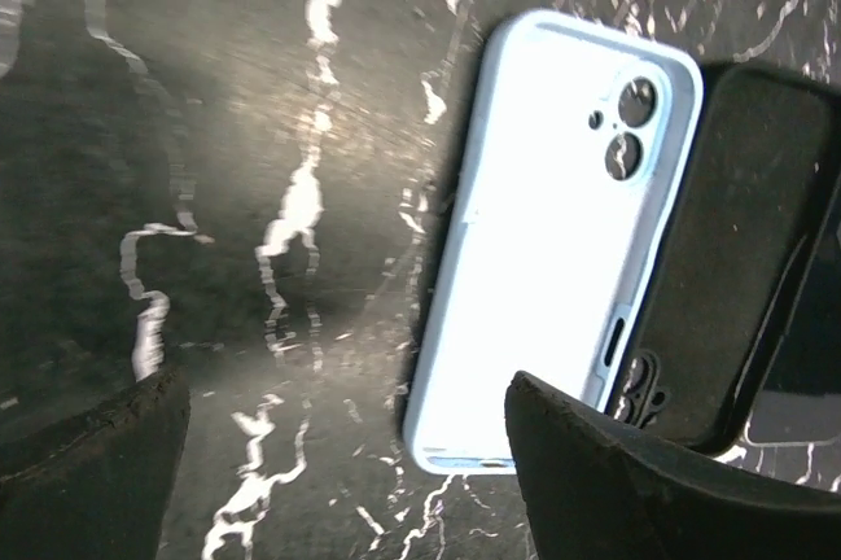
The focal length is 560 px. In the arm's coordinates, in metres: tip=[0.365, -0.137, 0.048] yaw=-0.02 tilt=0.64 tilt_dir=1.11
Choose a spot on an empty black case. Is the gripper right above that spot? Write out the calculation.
Empty black case: at (735, 259)
Going straight down, the gripper lands at: (314, 341)
Offset right in the picture ≈ 0.168 m
Offset up in the picture ≈ 0.017 m
Picture right, in the arm's axes = (cos(yaw), sin(yaw)) = (cos(-0.02), sin(-0.02)) = (1.000, -0.020)
Picture up, in the arm's axes = (-sin(yaw), cos(yaw)) = (0.020, 1.000)
Move = offset right × picture right + offset up × picture up = 0.168 × (1.000, -0.020) + 0.017 × (0.020, 1.000) = (0.168, 0.014) m
Target = tip + move = (0.365, -0.137) + (0.168, 0.014) = (0.533, -0.123) m
Distance to move = √(0.168² + 0.014²) = 0.169 m
Lined up (within 0.02 m)? 0.169 ≥ 0.02, so no
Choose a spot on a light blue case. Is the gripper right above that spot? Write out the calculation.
Light blue case: at (547, 248)
Going straight down, the gripper lands at: (314, 341)
Offset right in the picture ≈ 0.082 m
Offset up in the picture ≈ 0.026 m
Picture right, in the arm's axes = (cos(yaw), sin(yaw)) = (cos(-0.02), sin(-0.02)) = (1.000, -0.020)
Picture up, in the arm's axes = (-sin(yaw), cos(yaw)) = (0.020, 1.000)
Move = offset right × picture right + offset up × picture up = 0.082 × (1.000, -0.020) + 0.026 × (0.020, 1.000) = (0.083, 0.024) m
Target = tip + move = (0.365, -0.137) + (0.083, 0.024) = (0.448, -0.113) m
Distance to move = √(0.083² + 0.024²) = 0.086 m
Lined up (within 0.02 m)? 0.086 ≥ 0.02, so no
